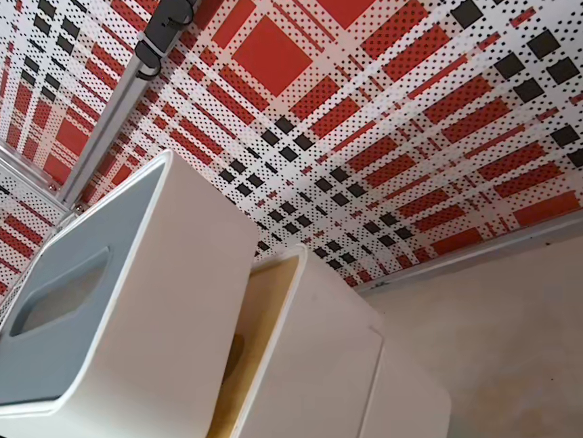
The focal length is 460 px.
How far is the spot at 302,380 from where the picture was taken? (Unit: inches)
About 7.8 inches from the camera.
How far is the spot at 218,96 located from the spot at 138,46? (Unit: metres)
Best guess: 0.119 metres.
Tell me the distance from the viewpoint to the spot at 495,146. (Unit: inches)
22.4 inches from the camera.
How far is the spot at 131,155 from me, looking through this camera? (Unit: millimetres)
The camera is 721 millimetres from the spot at 131,155.
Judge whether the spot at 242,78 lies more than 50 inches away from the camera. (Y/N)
N
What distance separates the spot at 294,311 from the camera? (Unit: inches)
That's 8.1 inches.
